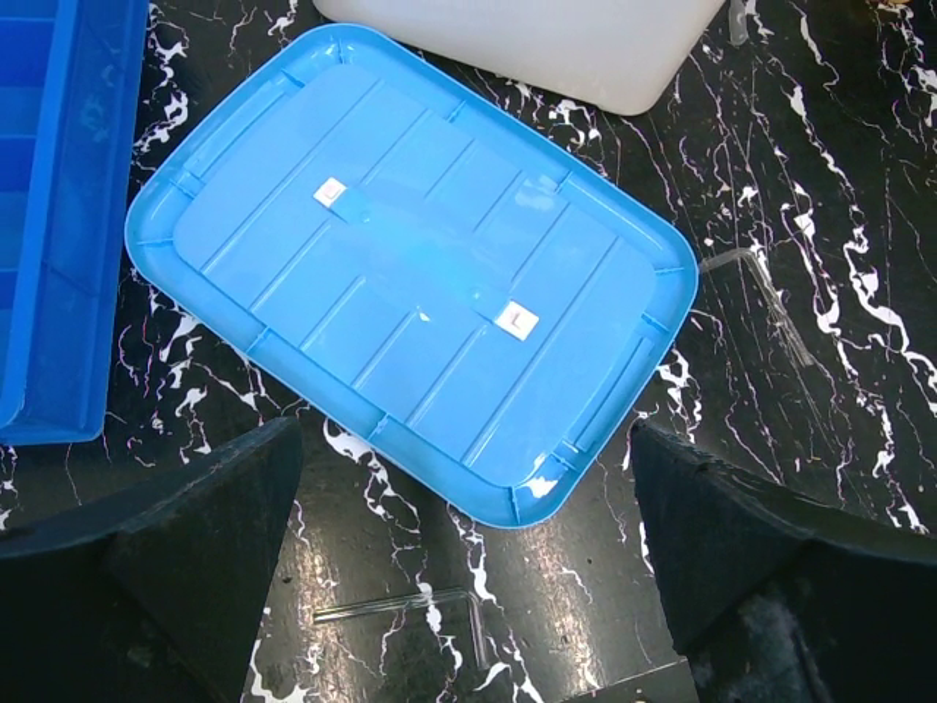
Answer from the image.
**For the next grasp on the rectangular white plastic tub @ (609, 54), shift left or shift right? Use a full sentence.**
Relative to the end effector, the rectangular white plastic tub falls on the right.

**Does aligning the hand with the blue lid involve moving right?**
nope

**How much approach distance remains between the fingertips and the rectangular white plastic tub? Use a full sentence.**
Depth-wise, along the approach, the rectangular white plastic tub lies in front of the fingers by 0.32 m.

